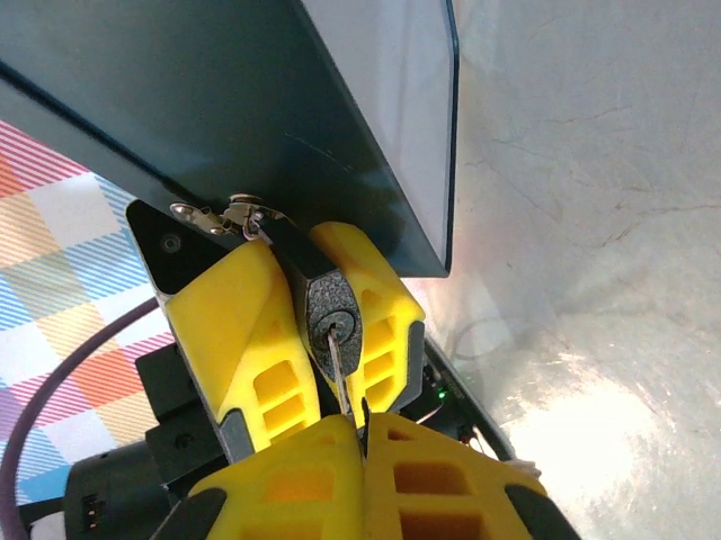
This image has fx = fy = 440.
Q: In this photo, does pixel x=375, y=333 lie less than 2 inches from the point the shot was taken from? (yes/no)
A: No
Q: In this image, which is closer: pixel x=401, y=392 or pixel x=492, y=390?
A: Pixel x=401, y=392
Q: Where along the depth axis is pixel x=117, y=209, counting from the camera?
A: 24.2 inches
Q: Say how far pixel x=375, y=333 is from pixel x=628, y=163.
A: 3.9 inches
Q: Quick one: depth of pixel x=628, y=163?
A: 5.6 inches
Q: Q: distance between pixel x=168, y=181 and pixel x=401, y=392?
A: 3.5 inches
Q: which of pixel x=115, y=239 and pixel x=168, y=181 does the camera see from farther away
A: Pixel x=115, y=239
Q: Next, the distance between pixel x=115, y=239 and pixel x=117, y=209.
A: 1.8 inches
